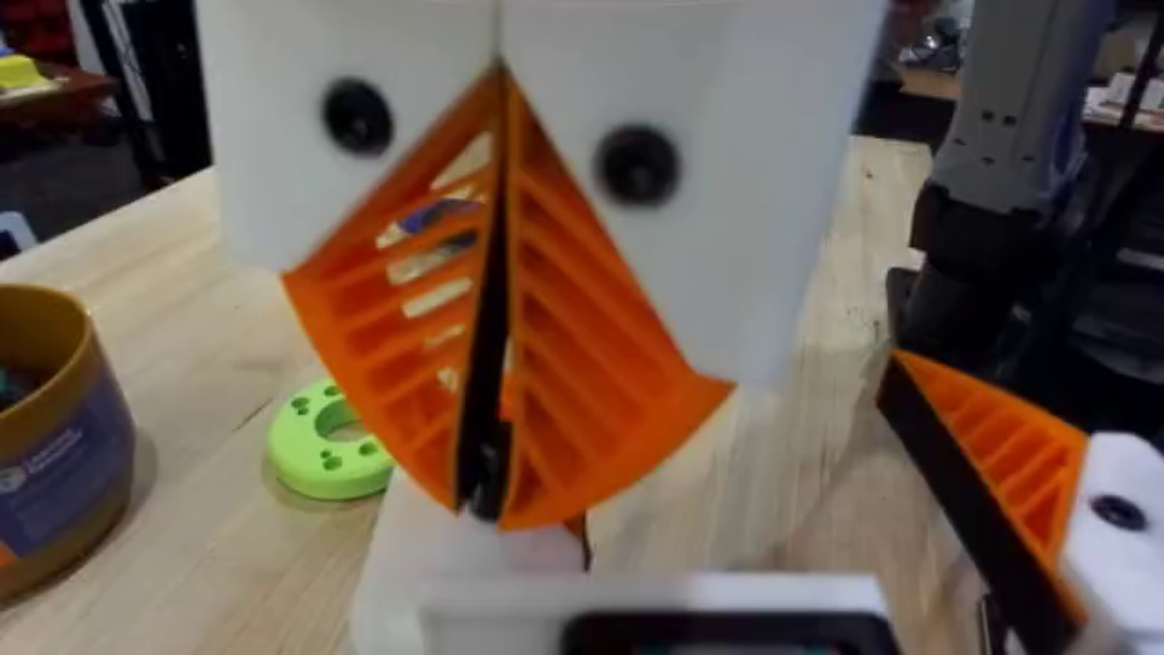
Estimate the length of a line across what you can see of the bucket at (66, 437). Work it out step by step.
Physical size ≈ 13.1 cm
Edge pixels: (68, 295), (68, 566)
Size in the image = 566 - 295 = 271 px
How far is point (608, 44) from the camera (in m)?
0.09
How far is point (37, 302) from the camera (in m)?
0.34
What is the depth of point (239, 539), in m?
0.33
